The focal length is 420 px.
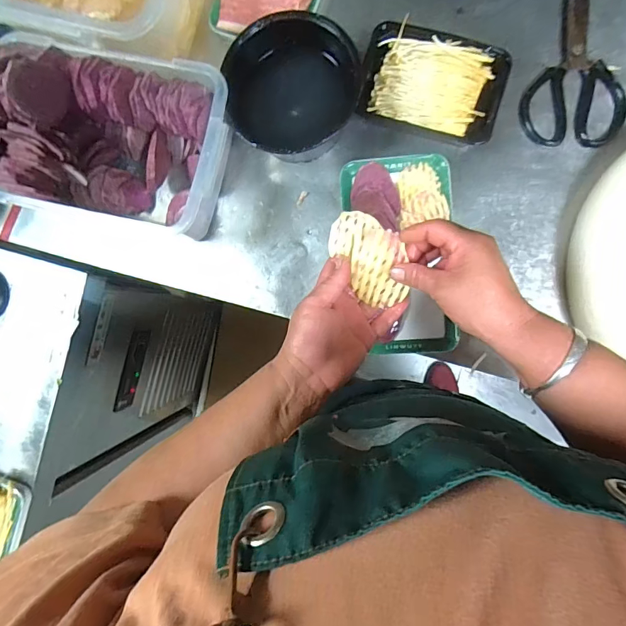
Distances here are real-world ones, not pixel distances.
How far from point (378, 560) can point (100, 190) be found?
56.6cm

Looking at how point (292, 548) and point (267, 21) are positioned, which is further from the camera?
point (267, 21)

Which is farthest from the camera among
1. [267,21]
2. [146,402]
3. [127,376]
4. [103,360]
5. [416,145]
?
[146,402]

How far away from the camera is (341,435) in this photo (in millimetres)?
250

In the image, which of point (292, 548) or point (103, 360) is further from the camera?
point (103, 360)

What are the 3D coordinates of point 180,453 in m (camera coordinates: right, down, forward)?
(-0.108, 0.114, 0.340)

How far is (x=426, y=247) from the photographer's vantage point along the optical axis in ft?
1.281

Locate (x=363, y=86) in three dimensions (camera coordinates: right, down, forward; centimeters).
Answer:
(6.7, -30.1, 55.0)

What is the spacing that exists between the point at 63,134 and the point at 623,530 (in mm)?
613

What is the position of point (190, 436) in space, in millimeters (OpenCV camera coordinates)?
(-102, 104, 348)

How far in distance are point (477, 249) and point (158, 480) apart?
12.35 inches

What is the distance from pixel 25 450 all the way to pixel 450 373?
3.563 feet

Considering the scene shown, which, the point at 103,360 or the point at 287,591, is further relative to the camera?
the point at 103,360

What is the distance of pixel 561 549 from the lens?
0.174 meters

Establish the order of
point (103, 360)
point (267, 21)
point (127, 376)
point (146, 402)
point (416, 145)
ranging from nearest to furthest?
point (267, 21)
point (416, 145)
point (103, 360)
point (127, 376)
point (146, 402)

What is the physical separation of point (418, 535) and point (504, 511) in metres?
0.042

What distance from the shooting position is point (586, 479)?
20.1 centimetres

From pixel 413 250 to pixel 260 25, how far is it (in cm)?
34.3

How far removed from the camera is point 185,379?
41.88 inches

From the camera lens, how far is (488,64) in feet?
1.683

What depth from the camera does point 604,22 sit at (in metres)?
0.525

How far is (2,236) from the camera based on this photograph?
2.025ft

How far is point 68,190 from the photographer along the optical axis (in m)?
0.544
